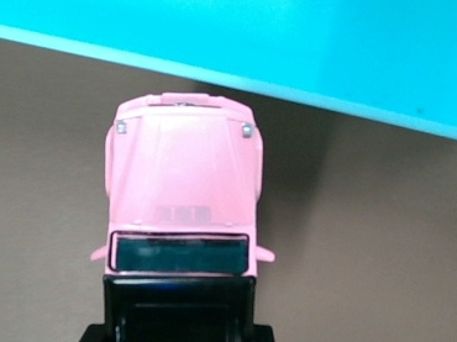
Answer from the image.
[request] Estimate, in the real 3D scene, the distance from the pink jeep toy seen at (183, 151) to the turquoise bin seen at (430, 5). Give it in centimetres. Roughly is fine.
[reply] 18cm
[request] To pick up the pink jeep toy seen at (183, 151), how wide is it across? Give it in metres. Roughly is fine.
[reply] 0.05m
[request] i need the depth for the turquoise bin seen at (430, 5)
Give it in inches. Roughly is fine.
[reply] 10in
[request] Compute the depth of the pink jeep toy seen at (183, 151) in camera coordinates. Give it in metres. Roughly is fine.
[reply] 0.15m
